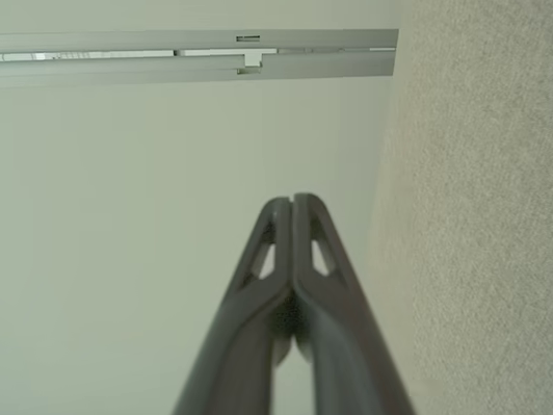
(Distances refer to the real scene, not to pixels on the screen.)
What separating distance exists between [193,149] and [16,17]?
303 millimetres

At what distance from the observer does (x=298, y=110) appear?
0.789 meters

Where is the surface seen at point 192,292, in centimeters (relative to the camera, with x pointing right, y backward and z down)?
(-15.5, -98.3, 16.0)

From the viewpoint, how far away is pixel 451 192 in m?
0.303

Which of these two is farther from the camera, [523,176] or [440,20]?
[440,20]

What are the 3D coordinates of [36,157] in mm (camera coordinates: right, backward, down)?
(-360, -772, -75)

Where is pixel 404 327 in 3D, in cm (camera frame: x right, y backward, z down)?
(10.1, -40.7, 9.3)

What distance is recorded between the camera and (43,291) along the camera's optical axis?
3.033 feet

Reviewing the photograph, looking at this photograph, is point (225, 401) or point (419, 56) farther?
point (419, 56)

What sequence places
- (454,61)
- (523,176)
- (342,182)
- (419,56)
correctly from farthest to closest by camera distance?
1. (342,182)
2. (419,56)
3. (454,61)
4. (523,176)

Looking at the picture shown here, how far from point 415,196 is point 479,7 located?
147 millimetres

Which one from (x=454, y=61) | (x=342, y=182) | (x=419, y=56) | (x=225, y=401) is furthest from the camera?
(x=342, y=182)

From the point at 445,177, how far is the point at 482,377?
0.112 m

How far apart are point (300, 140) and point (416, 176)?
0.466m

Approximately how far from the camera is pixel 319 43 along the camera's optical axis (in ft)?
2.371

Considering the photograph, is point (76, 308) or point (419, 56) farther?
point (76, 308)

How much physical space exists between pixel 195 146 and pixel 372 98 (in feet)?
0.933

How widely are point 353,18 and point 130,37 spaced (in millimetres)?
314

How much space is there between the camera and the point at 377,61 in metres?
0.742

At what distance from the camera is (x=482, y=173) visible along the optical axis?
0.859 feet

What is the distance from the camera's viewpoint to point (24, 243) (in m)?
0.857

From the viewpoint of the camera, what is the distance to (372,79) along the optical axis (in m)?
0.765

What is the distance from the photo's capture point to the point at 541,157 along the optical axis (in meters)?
0.213
